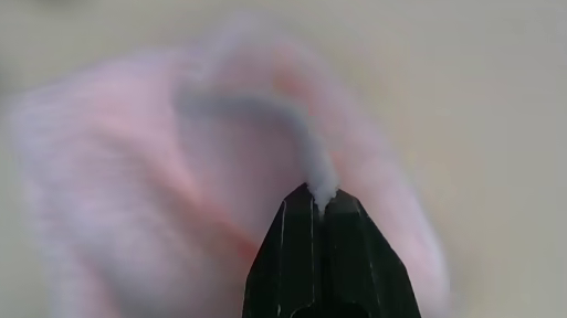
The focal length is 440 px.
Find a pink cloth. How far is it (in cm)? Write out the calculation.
Location: (164, 157)
Edges: (49, 278), (391, 154)
Size in pixels = √((391 − 49)² + (278 − 154)²) = 364 px
Physical size ≈ 13.5 cm
Distance = focal length × physical size ÷ size in pixels = 440 × 13.5 ÷ 364 = 16.3 cm
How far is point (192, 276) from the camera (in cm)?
14.4
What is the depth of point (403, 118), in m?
0.201
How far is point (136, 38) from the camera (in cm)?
20.8
